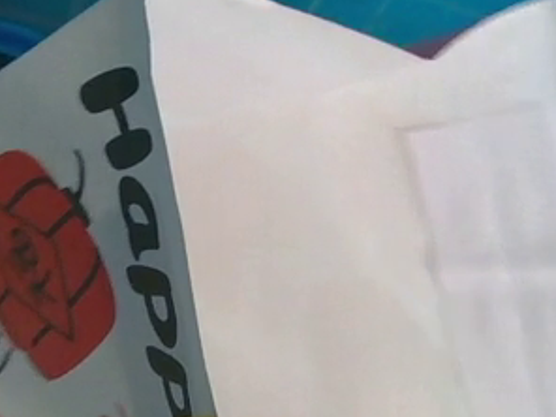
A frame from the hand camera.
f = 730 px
In this picture, how far from the camera is the spot at pixel (357, 10)?
(a) 15 in
(b) 7 in
(a)
Straight-line distance, the spot at pixel (222, 30) to the spot at pixel (502, 162)?
(a) 3 in
(b) 5 in
(c) 2 in
(a)
How big is the depth gap between the spot at pixel (487, 68) and the spot at pixel (222, 30)?
(a) 1 in
(b) 2 in
(c) 5 in
(b)
